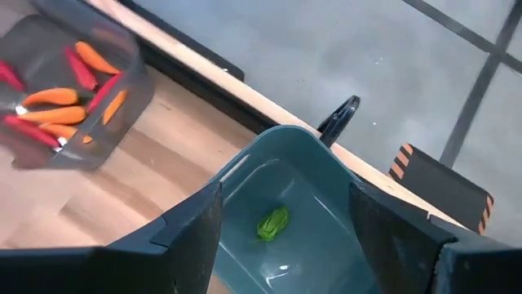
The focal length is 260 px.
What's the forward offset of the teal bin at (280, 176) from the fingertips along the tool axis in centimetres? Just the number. 16.9
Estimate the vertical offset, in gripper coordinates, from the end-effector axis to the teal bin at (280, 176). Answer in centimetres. 7.9 down
